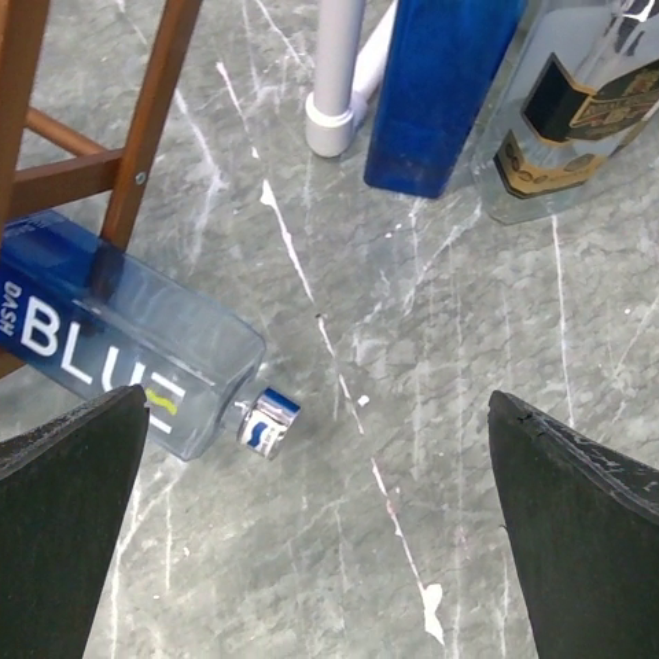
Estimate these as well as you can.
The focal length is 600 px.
[request] Give the along-axis distance from the fingertip plane to the bottle at (610, 55). Report lengths in millimetres. Don't use digits.
[reply] one hundred ninety-six millimetres
[request] how much to nudge the hand left or right for the bottle at (610, 55)
Report lengths in millimetres. Don't use digits.
[reply] right: one hundred thirty-one millimetres
